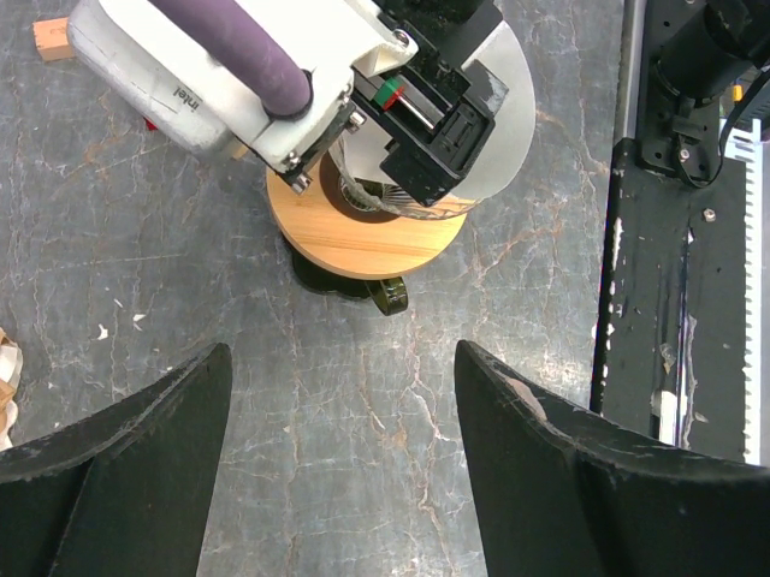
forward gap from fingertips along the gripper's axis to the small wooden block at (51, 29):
32 centimetres
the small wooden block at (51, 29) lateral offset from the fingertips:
left: 22 centimetres
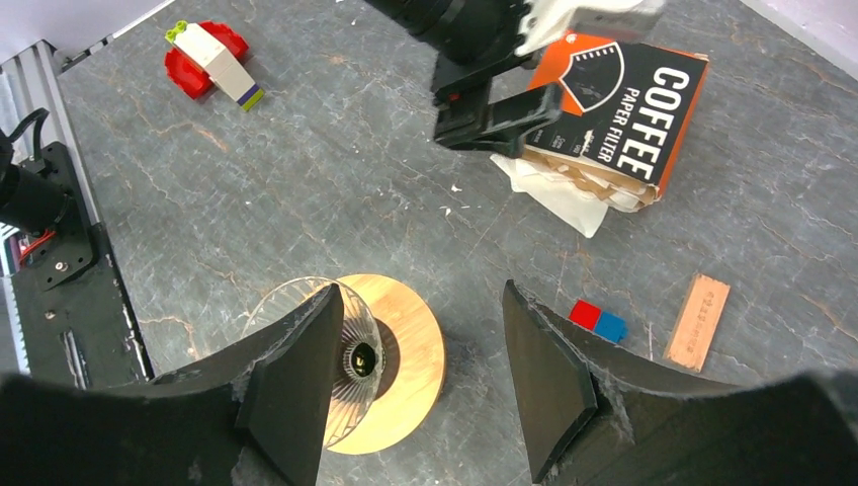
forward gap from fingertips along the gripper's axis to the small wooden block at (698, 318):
9 centimetres
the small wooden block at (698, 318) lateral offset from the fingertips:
right: 21 centimetres
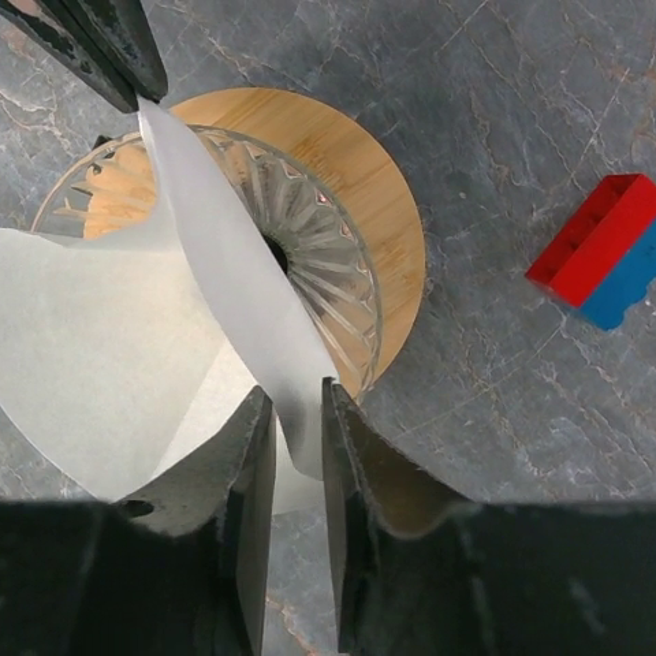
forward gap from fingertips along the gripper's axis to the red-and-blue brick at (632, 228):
12 centimetres
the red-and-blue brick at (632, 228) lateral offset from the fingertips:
right: 15 centimetres
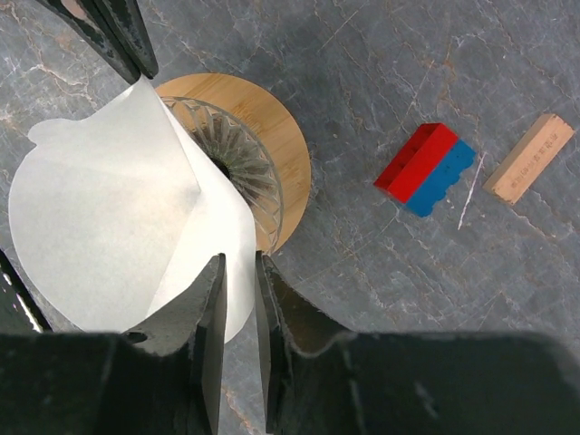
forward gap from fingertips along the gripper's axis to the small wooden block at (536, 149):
16 centimetres
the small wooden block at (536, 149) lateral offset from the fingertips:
right: 24 centimetres
